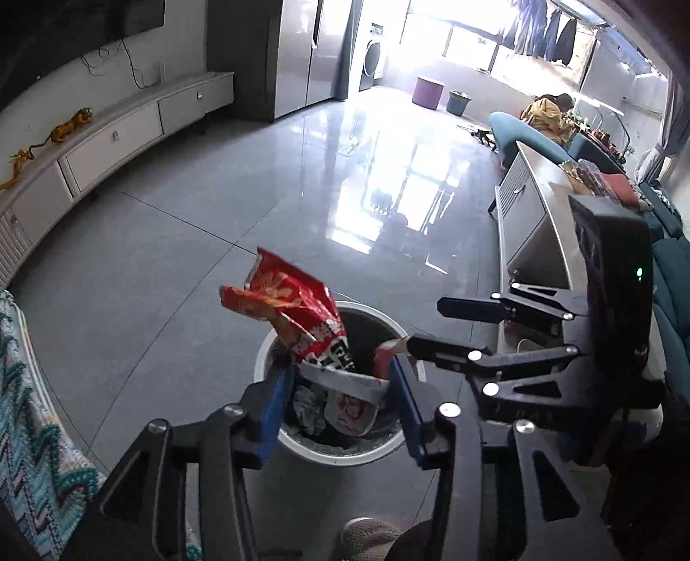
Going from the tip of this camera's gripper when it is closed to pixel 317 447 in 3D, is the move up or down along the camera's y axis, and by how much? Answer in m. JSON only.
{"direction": "down", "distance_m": 0.186}

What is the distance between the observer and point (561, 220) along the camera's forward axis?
0.488m

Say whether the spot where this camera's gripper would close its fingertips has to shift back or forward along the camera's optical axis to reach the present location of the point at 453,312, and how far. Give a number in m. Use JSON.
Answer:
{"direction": "forward", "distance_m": 0.060}

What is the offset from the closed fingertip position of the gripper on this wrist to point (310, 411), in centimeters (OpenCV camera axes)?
(-5.8, 19.3, 32.9)

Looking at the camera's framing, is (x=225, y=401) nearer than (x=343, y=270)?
Yes

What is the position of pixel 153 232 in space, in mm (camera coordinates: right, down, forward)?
(-699, -216, 788)

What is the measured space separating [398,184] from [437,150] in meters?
0.718

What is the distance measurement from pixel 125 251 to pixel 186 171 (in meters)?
0.526

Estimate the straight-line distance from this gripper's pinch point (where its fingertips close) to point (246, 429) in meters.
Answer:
0.065

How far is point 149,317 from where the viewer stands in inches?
24.02

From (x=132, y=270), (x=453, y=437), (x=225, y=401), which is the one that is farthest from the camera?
(x=132, y=270)

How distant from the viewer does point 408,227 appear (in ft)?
3.256

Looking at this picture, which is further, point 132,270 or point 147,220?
point 147,220

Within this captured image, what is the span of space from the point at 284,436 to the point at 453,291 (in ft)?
2.401

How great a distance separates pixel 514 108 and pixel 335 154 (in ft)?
9.905

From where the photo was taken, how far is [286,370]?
0.370 ft

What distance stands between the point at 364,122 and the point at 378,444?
1.955 m

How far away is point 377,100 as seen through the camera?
2.148 meters

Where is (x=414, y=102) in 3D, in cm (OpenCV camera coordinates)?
(84.2, -216.1, 239.3)

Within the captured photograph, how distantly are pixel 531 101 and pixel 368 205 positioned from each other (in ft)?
10.941

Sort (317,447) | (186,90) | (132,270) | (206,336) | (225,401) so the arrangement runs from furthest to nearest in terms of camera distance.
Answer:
(186,90), (132,270), (206,336), (225,401), (317,447)

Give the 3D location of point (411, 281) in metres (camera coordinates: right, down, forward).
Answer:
(0.226, -0.029, 0.833)

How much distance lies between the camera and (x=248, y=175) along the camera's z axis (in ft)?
3.438

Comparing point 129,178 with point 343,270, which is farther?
point 129,178

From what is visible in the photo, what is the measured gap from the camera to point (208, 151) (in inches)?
45.30

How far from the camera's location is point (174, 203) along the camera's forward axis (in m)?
0.890

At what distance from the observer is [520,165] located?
2.637 feet
